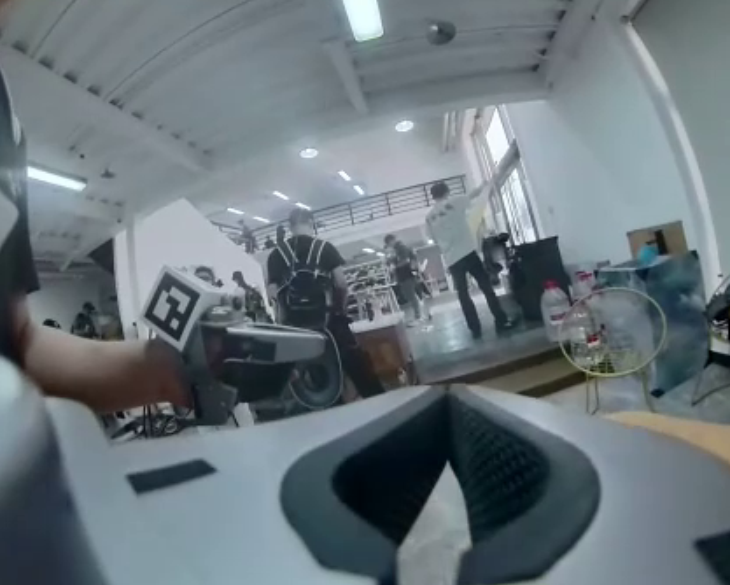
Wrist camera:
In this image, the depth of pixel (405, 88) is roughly 2.2 metres.
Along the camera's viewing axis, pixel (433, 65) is 1.8 metres out.
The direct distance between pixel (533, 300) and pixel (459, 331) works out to 1.0 metres.
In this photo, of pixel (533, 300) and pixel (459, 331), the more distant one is pixel (459, 331).
